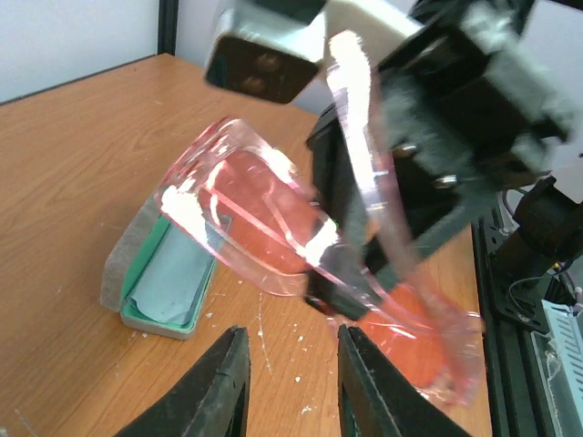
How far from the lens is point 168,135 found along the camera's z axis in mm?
553

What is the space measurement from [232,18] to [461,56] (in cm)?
7.8

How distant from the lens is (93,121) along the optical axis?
52.7 cm

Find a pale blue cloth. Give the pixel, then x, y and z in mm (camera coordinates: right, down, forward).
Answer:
(177, 277), at (-112, 58, 357)

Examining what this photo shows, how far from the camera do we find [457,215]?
0.14 meters

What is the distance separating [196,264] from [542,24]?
682mm

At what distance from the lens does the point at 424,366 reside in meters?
0.14

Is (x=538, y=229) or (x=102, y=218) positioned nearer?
(x=102, y=218)

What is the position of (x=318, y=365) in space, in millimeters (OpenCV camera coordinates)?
(28, 137, 334)

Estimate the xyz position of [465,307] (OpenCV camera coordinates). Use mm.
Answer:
(223, 110, 444)

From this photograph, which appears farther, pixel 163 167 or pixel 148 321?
pixel 163 167

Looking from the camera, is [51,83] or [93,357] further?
[51,83]

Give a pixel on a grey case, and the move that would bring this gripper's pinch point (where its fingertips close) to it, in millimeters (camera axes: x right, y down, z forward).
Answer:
(117, 266), offset (-127, 0, 166)

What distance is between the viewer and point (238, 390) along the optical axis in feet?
0.26

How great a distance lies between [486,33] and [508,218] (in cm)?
62.5

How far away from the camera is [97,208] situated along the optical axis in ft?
1.33

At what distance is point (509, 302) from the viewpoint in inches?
17.83

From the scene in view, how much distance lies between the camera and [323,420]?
29.7cm

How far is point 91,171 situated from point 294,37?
40.5 centimetres
